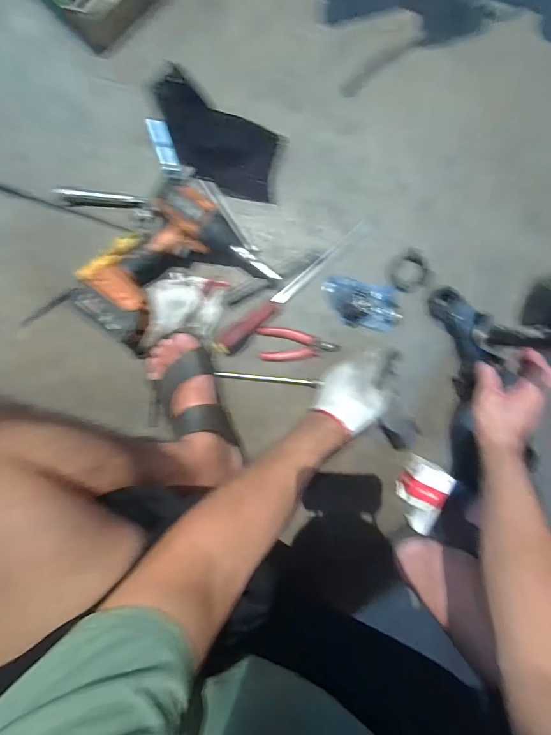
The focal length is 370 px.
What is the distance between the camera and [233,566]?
0.32 meters

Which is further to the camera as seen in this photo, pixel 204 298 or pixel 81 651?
pixel 204 298

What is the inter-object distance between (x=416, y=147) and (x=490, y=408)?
38.9 cm

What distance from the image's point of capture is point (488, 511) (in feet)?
1.38

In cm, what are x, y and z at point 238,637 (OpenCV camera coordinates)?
(-3.4, 25.4, 34.3)

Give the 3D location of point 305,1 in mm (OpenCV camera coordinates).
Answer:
(45, -541, 540)

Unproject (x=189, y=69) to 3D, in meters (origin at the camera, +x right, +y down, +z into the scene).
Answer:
(-0.127, -0.442, 0.541)

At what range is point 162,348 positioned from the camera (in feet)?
1.87

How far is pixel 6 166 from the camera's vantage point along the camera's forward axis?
0.57 meters

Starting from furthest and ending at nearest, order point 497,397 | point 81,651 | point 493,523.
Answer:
point 497,397, point 493,523, point 81,651

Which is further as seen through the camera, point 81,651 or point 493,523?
point 493,523

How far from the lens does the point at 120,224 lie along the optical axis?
571mm

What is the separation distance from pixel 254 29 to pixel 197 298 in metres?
0.41

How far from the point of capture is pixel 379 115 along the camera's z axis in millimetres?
540

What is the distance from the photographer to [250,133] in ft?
1.84

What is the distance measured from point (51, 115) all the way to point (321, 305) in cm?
51.0

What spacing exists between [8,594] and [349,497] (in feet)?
2.04

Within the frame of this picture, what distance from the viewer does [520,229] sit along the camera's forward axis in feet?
1.88

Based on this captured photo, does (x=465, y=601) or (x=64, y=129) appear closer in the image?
(x=465, y=601)

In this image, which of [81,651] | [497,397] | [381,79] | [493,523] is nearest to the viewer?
[81,651]

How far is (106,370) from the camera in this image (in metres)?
0.61

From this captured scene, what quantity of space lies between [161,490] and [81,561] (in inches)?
4.35

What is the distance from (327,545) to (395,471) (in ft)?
0.72
